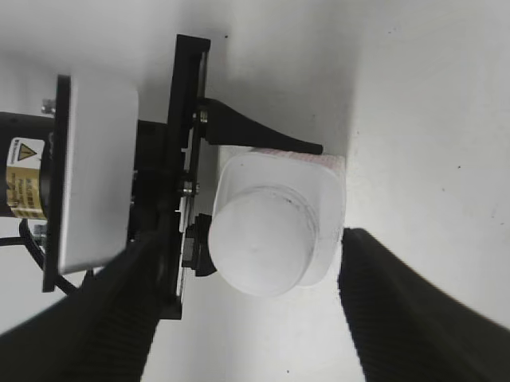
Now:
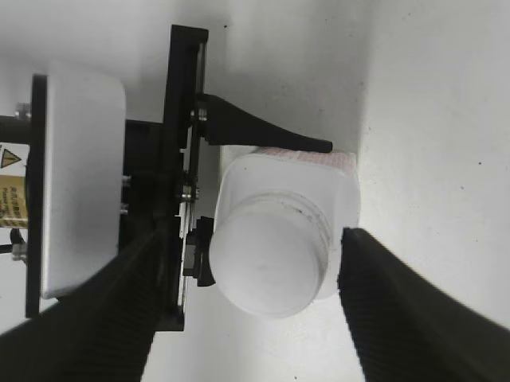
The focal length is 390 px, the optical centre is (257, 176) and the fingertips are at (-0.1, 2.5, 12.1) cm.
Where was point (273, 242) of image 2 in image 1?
[265, 227]
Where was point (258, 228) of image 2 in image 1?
[253, 214]
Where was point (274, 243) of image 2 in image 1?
[267, 228]
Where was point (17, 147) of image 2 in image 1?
[33, 142]
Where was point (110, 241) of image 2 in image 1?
[122, 222]
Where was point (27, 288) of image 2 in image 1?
[46, 264]
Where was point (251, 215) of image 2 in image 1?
[247, 203]
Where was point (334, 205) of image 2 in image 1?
[321, 198]
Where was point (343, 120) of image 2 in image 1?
[333, 125]
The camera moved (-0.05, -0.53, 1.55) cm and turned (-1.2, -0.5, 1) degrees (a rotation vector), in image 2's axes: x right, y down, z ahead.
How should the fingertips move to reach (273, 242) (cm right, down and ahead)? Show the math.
Same point in image 1: (265, 227)
Lens distortion: small
With the camera's turn undone = (265, 227) rotated by (1.2, 0.5, -1) degrees = (269, 219)
Shift in y = 219 − 242 = -23 px
Pixels from centre = 219 − 176 = 43 px
Depth = (focal length × move down − pixels from centre × move ahead) ÷ shift = (390 × (-0.53) − 43 × 1.55) ÷ (-23) = (-206.7 − 66.65) ÷ (-23) = -273.35 ÷ (-23) = 11.9 cm
Right of the camera = (x − centre x) × depth ÷ focal length = (273 − 257) × 11.9 ÷ 390 = 0.5 cm
Down from the camera = (y − centre y) × depth ÷ focal length = (242 − 176) × 11.9 ÷ 390 = 2.0 cm
From the fingertips = (right, down, depth) − fingertips = (0.5, 2.0, 11.9) − (-0.1, 2.5, 12.1) = (0.6, -0.5, -0.2) cm
Would the fingertips close on that exact spot? yes
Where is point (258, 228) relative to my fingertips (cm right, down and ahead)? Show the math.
Same point in image 1: (253, 214)
Lens distortion: small
With the camera's turn undone = (253, 214) rotated by (1.2, 0.5, -1) degrees = (257, 206)
Shift in y = 206 − 228 = -22 px
Pixels from centre = 206 − 176 = 30 px
Depth = (focal length × move down − pixels from centre × move ahead) ÷ shift = (390 × (-0.53) − 30 × 1.55) ÷ (-22) = (-206.7 − 46.5) ÷ (-22) = -253.2 ÷ (-22) = 11.5 cm
Right of the camera = (x − centre x) × depth ÷ focal length = (258 − 257) × 11.5 ÷ 390 = 0.0 cm
Down from the camera = (y − centre y) × depth ÷ focal length = (228 − 176) × 11.5 ÷ 390 = 1.5 cm
From the fingertips = (right, down, depth) − fingertips = (0.0, 1.5, 11.5) − (-0.1, 2.5, 12.1) = (0.1, -1.0, -0.6) cm
Would the fingertips close on that exact spot? maybe
